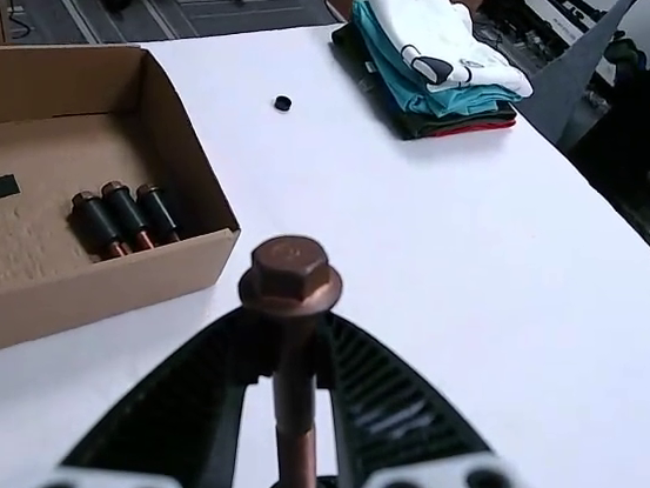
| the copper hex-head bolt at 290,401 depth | 13.1 cm. |
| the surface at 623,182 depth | 183.7 cm. |
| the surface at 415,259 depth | 45.7 cm. |
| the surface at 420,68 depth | 51.5 cm. |
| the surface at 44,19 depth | 159.5 cm. |
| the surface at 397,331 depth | 40.8 cm. |
